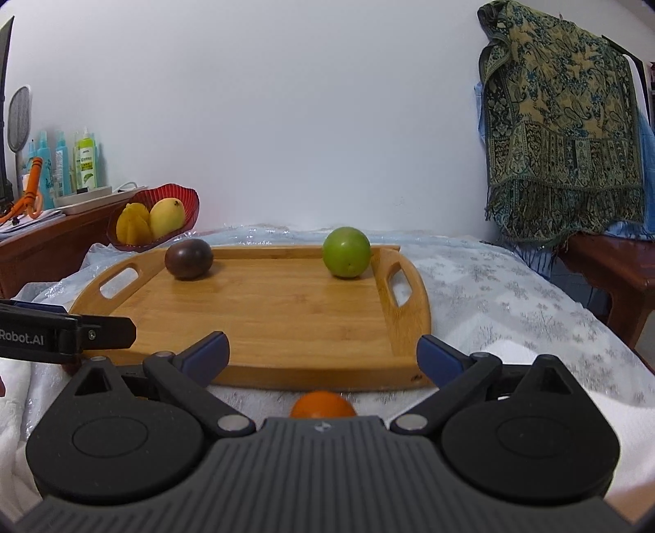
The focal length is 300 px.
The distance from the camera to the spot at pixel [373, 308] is 11.5 in.
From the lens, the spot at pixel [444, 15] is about 22.0 in away.
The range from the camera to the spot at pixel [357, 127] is 27.2 in.
